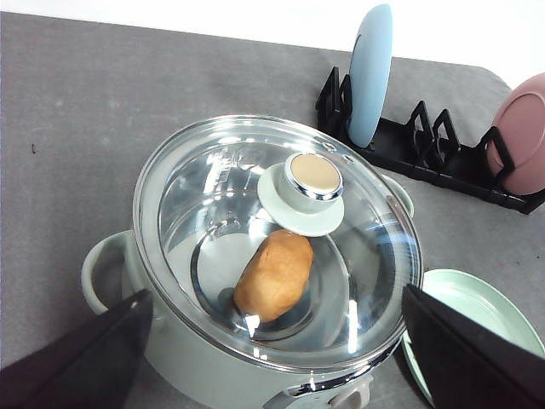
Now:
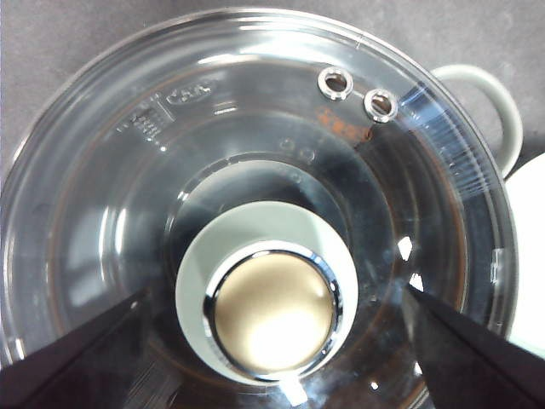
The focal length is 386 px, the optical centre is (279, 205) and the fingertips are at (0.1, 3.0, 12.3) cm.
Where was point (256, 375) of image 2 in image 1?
[313, 191]
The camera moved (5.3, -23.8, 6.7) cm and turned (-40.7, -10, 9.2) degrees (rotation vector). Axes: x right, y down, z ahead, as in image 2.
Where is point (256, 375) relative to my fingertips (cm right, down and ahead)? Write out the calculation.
Match in image 1: (313, 191)
Lens distortion: small
Corrected for the turn = (313, 191) rotated by (40.7, 10, -9.2) degrees = (379, -176)
Shift in y = -176 − 375 = -551 px
Pixels from centre = -176 − 205 = -381 px
Depth = (focal length × move down − pixels from centre × move ahead) / shift = (386 × (-23.8) − (-381) × 6.7) / (-551) = (-9186.8 − (-2552.7)) / (-551) = -6634.1 / (-551) = 12.0 cm
Right of the camera = (x − centre x) × depth / focal length = (256 − 279) × 12.0 / 386 = -0.7 cm
Down from the camera = (y − centre y) × depth / focal length = (375 − 205) × 12.0 / 386 = 5.3 cm
From the fingertips = (right, down, depth) − fingertips = (-0.7, 5.3, 12.0) − (0.1, 3.0, 12.3) = (-0.8, 2.3, -0.3) cm
Between the fingers? no
